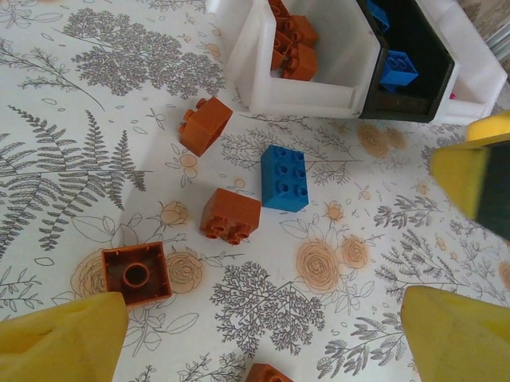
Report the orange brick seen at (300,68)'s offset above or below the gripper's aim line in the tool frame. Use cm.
Up: 4.9 centimetres.
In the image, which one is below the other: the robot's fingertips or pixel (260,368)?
Pixel (260,368).
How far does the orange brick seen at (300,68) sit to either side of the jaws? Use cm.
Right: 3.7 centimetres.
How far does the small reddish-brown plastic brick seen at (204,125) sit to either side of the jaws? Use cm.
Left: 3.9 centimetres.
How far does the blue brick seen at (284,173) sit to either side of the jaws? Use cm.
Right: 1.8 centimetres.
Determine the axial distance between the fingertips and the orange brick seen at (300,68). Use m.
Around 0.246 metres.
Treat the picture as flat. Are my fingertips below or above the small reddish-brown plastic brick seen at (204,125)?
Below.
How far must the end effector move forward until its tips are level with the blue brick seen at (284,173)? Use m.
Around 0.151 metres.
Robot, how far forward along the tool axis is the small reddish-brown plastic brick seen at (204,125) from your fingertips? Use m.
Around 0.144 metres.
